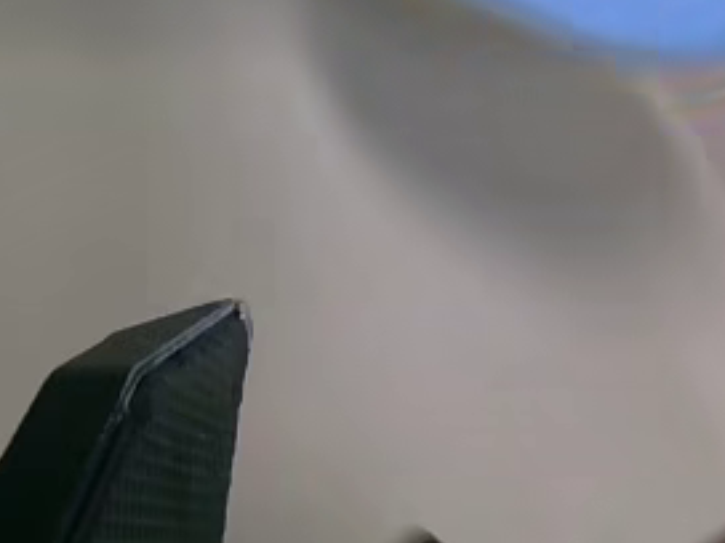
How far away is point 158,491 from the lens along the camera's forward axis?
7.7cm

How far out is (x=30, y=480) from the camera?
0.069 metres

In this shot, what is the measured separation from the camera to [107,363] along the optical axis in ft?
0.261

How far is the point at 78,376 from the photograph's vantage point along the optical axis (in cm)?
7.8

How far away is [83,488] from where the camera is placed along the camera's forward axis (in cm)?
6.8

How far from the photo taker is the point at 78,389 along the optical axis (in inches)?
3.00

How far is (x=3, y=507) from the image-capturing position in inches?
2.65

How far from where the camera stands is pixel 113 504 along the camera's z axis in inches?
2.72
